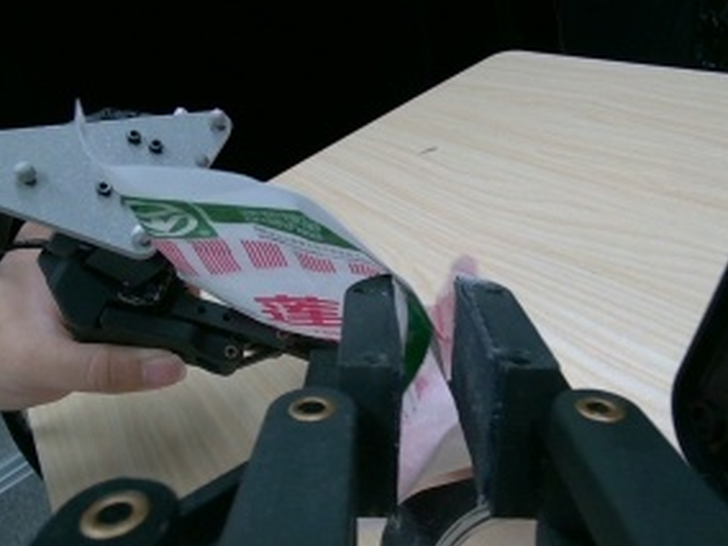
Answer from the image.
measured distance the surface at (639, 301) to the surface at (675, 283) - 2.4cm.
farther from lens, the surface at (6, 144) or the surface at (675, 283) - The surface at (675, 283).
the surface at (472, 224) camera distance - 40.3cm.
